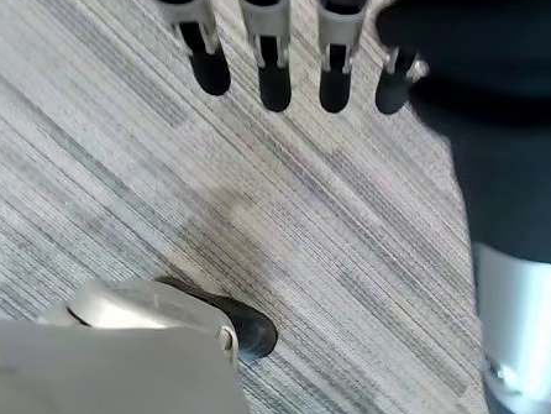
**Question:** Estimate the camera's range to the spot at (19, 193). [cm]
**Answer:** around 53.9 centimetres

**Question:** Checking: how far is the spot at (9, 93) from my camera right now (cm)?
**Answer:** around 55.1 centimetres

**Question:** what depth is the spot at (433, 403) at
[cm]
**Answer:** around 55.0 centimetres

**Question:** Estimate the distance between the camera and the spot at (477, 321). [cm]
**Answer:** around 56.6 centimetres

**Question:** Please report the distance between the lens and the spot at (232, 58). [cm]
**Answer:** around 58.3 centimetres

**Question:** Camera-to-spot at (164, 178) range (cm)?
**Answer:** around 55.3 centimetres

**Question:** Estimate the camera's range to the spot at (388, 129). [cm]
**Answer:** around 59.2 centimetres

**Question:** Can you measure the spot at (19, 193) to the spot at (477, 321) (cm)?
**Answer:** around 66.8 centimetres

